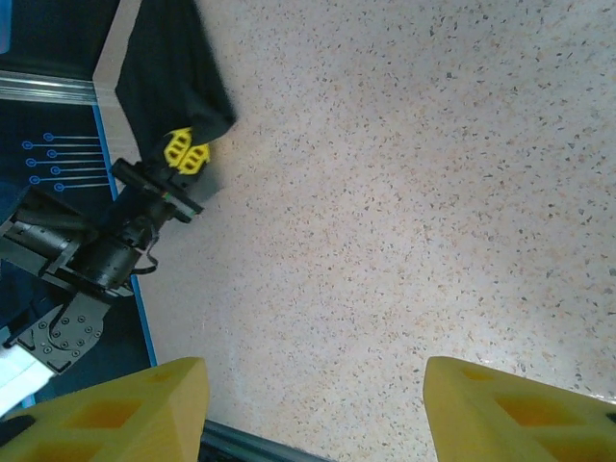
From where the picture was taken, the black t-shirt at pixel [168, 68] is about 44.3 cm away.
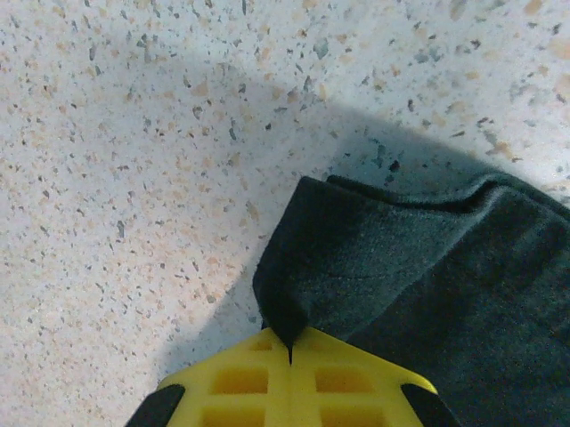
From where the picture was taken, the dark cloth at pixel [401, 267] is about 8.8 cm away.
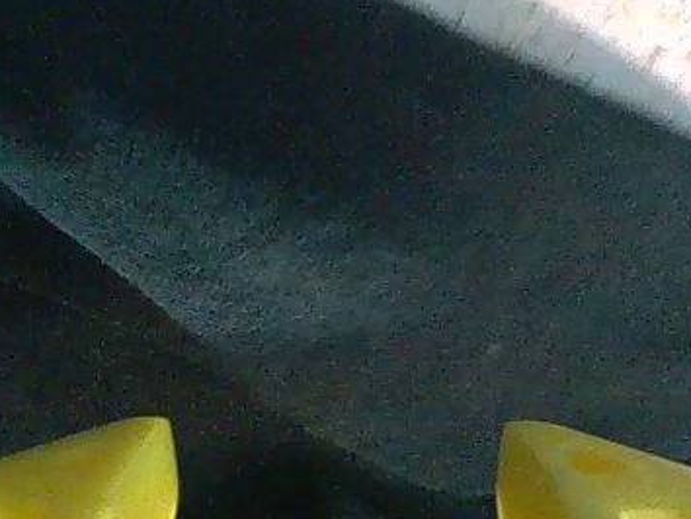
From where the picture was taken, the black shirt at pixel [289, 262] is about 13.5 cm away.
